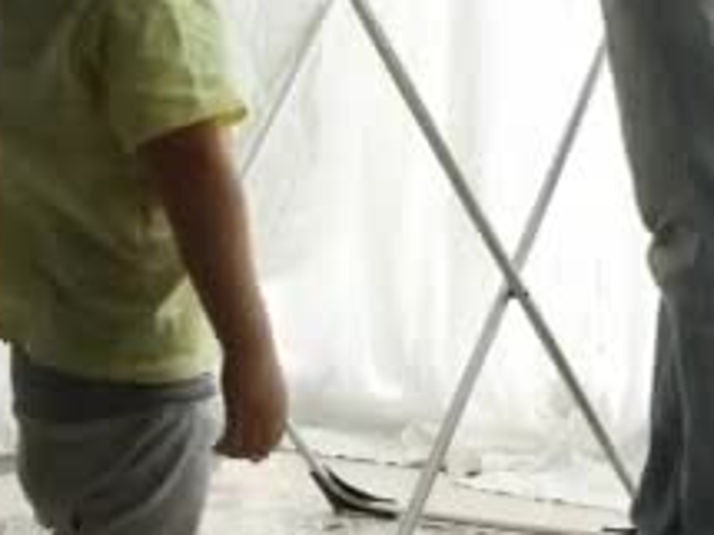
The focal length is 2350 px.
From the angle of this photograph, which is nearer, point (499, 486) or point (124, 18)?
point (124, 18)

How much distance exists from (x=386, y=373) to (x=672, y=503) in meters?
1.06

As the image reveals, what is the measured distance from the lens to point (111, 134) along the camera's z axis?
125cm

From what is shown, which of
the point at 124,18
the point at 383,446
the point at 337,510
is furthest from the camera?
the point at 383,446

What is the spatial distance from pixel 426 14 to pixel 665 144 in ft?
3.99

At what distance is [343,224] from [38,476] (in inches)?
73.1

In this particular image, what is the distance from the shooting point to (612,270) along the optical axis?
2.84m

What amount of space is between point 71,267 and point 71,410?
0.08m

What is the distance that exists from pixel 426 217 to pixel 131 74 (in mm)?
1899

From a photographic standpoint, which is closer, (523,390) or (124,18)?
(124,18)

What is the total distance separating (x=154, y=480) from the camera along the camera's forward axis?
50.7 inches

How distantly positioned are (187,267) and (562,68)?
174 centimetres

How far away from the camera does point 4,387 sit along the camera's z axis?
114 inches

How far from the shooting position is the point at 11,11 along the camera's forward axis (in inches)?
50.2

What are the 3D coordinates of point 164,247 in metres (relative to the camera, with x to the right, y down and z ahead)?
(-0.10, -0.01, 1.27)

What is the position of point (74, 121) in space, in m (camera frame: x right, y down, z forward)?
(-0.15, -0.08, 1.25)

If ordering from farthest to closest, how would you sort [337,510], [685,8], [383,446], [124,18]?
[383,446] → [337,510] → [685,8] → [124,18]

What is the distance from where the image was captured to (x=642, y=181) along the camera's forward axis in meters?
1.93

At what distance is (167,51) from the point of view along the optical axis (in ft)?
4.01

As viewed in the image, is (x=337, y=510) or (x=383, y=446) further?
(x=383, y=446)

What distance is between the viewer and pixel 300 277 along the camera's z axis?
317 centimetres

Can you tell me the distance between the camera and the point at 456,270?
9.96 ft

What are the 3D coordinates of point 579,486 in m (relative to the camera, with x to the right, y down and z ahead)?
(0.25, 0.25, 2.72)
